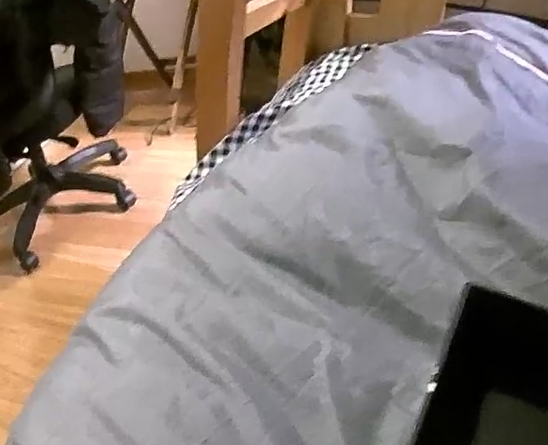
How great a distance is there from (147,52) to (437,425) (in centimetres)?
229.0

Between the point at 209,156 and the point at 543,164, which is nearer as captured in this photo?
the point at 543,164

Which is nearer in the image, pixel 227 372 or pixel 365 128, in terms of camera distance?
pixel 227 372

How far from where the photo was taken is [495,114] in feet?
1.140

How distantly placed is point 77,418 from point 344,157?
8.54 inches

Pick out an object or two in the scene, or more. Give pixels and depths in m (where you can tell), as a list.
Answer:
- grey duvet (411,202): 0.296 m
- black jacket (2,28)

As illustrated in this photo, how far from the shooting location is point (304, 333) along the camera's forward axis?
24.0 cm

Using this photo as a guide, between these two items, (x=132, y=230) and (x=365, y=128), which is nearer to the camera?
(x=365, y=128)

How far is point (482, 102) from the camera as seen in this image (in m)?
0.352

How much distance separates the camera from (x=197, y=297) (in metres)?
0.243

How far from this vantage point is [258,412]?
0.674 feet

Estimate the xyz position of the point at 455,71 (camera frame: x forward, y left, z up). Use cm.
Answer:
(37.6, -14.1, 13.4)

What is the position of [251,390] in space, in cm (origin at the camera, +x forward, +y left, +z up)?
(21.2, 1.2, -7.5)

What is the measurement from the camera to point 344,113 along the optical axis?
33.2 centimetres

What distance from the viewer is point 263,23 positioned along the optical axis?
1.900ft

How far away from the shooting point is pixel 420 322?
9.89 inches

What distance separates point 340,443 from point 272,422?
0.035 m

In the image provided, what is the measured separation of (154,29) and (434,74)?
2.116m
